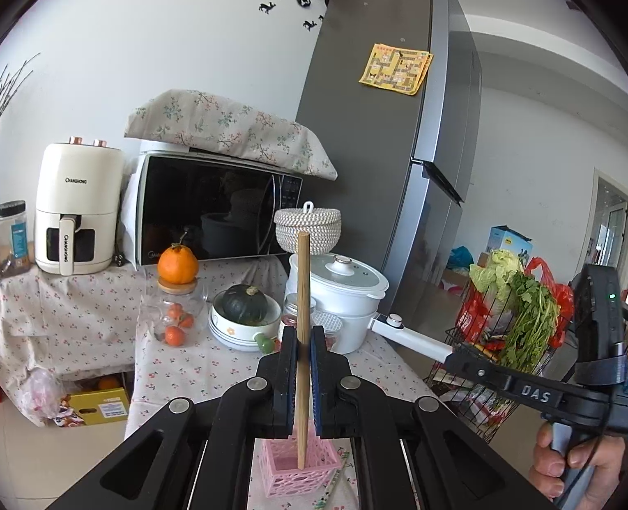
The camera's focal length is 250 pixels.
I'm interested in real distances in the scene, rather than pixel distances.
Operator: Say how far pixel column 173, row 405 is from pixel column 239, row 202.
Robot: about 60.8 centimetres
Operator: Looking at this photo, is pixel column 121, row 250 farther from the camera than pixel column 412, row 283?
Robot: no
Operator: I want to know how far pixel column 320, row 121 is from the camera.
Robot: about 90.4 centimetres
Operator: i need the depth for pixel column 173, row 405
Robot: about 5.6 centimetres
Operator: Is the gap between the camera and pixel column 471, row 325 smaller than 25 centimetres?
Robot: no
